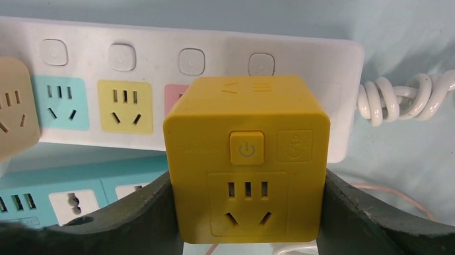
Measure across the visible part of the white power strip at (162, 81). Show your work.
Actual size ~ 7.5 cm
Edge pixels: (158, 149), (166, 29)
Apparent size = sqrt((166 - 158)**2 + (149 - 29)**2) = 120 px
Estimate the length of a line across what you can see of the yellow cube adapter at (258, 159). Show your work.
Actual size ~ 5.6 cm
Edge pixels: (168, 161), (326, 158)
Apparent size = sqrt((326 - 168)**2 + (161 - 158)**2) = 158 px
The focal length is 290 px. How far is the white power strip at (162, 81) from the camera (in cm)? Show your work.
Depth = focal length * actual size / apparent size = 290 * 7.5 / 120 = 18.1 cm
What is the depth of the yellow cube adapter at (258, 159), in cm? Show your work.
Depth = focal length * actual size / apparent size = 290 * 5.6 / 158 = 10.3 cm
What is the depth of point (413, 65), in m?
0.20
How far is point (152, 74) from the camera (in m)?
0.17
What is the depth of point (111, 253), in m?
0.06
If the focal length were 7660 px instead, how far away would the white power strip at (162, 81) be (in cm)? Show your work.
Depth = focal length * actual size / apparent size = 7660 * 7.5 / 120 = 478.8 cm
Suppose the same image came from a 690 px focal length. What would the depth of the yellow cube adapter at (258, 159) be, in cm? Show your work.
Depth = focal length * actual size / apparent size = 690 * 5.6 / 158 = 24.5 cm
